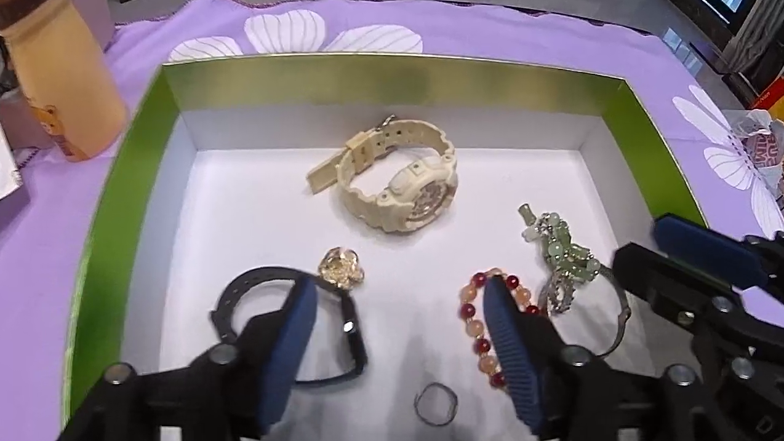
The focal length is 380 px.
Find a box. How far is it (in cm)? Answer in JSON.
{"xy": [205, 198], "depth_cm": 20.2}
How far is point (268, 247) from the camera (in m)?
0.192
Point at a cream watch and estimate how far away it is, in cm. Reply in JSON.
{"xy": [420, 190], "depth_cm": 17.8}
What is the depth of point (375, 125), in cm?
22.0
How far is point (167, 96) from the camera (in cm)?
17.1
